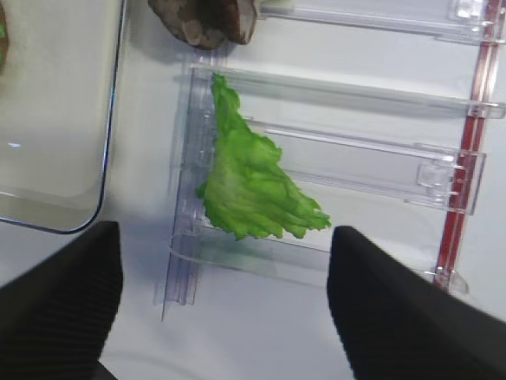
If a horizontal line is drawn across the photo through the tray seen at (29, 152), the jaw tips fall below it.
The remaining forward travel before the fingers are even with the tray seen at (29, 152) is 18.6 cm.
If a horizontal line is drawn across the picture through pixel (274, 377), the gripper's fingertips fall above it.
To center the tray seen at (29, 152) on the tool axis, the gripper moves 14.5 cm left and 4.1 cm down.
